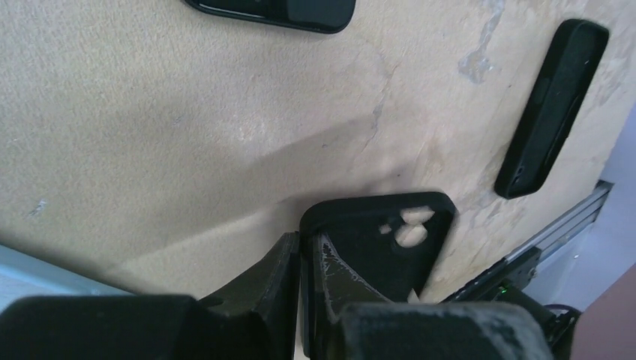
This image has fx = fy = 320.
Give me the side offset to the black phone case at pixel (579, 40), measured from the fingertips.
Right: 8.2 inches.
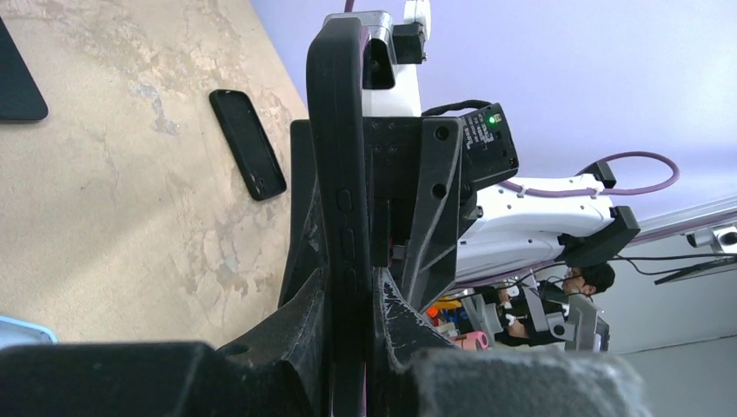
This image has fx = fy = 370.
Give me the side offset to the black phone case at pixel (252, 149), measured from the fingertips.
Left: 6.1 inches.
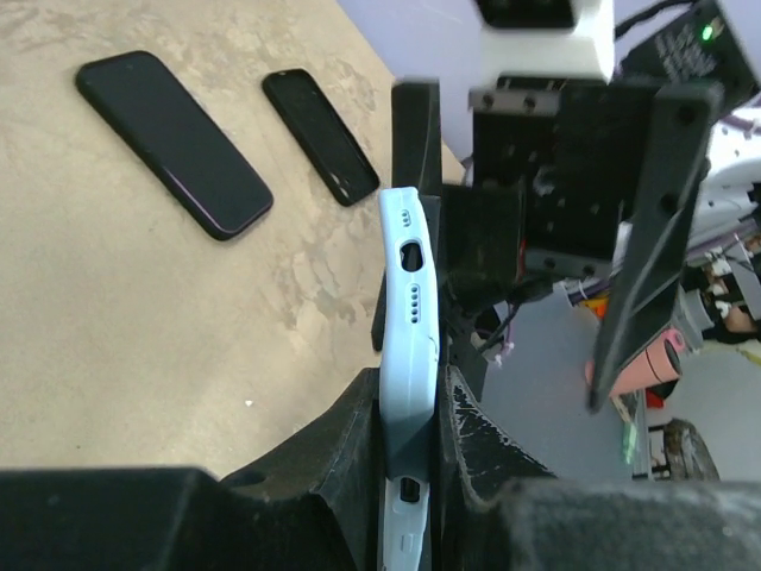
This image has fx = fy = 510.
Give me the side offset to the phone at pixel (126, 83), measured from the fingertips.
Left: 8.7 inches.
